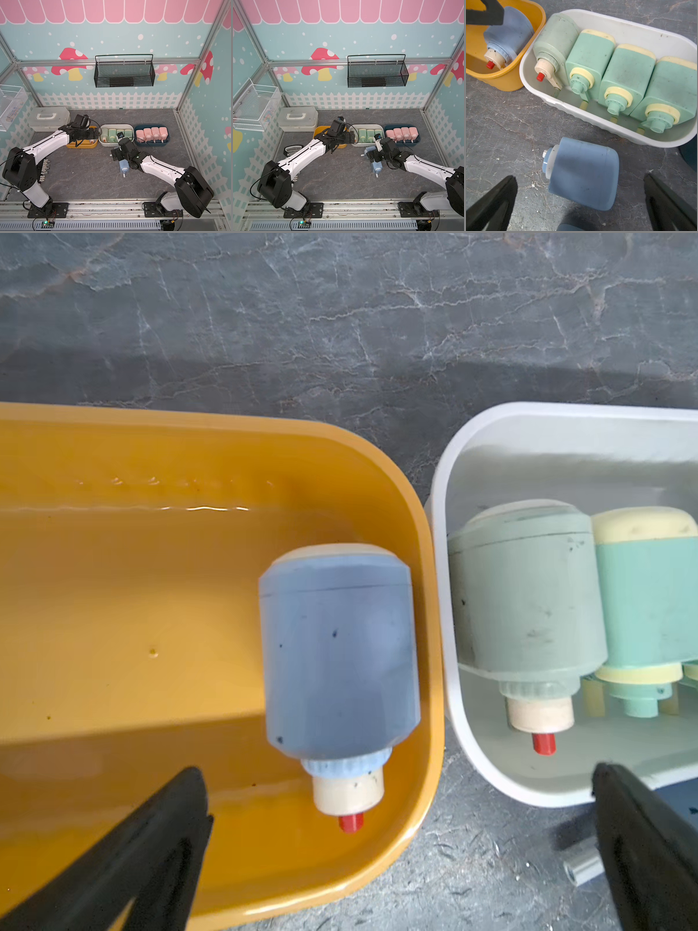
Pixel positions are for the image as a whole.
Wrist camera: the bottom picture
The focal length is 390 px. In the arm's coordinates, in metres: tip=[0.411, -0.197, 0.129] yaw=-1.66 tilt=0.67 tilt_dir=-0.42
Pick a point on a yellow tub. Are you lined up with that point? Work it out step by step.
Yellow tub: at (14, 432)
Going straight down, the gripper lands at: (373, 759)
Offset right in the picture ≈ -0.121 m
Offset up in the picture ≈ 0.102 m
Picture right, in the arm's axes = (cos(yaw), sin(yaw)) = (cos(-1.66), sin(-1.66)) = (-0.089, -0.996)
Picture up, in the arm's axes = (-sin(yaw), cos(yaw)) = (0.996, -0.089)
Move = offset right × picture right + offset up × picture up = -0.121 × (-0.089, -0.996) + 0.102 × (0.996, -0.089) = (0.112, 0.111) m
New position = tip + move = (0.411, -0.197) + (0.112, 0.111) = (0.523, -0.086) m
Distance to move = √(0.112² + 0.111²) = 0.158 m
Lined up (within 0.02 m)? 0.158 ≥ 0.02, so no
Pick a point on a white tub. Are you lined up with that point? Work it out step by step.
White tub: at (618, 421)
Going straight down, the gripper lands at: (373, 759)
Offset right in the picture ≈ 0.128 m
Offset up in the picture ≈ 0.134 m
Picture right, in the arm's axes = (cos(yaw), sin(yaw)) = (cos(-1.66), sin(-1.66)) = (-0.089, -0.996)
Picture up, in the arm's axes = (-sin(yaw), cos(yaw)) = (0.996, -0.089)
Move = offset right × picture right + offset up × picture up = 0.128 × (-0.089, -0.996) + 0.134 × (0.996, -0.089) = (0.122, -0.139) m
New position = tip + move = (0.411, -0.197) + (0.122, -0.139) = (0.533, -0.336) m
Distance to move = √(0.122² + (-0.139)²) = 0.185 m
Lined up (within 0.02 m)? 0.185 ≥ 0.02, so no
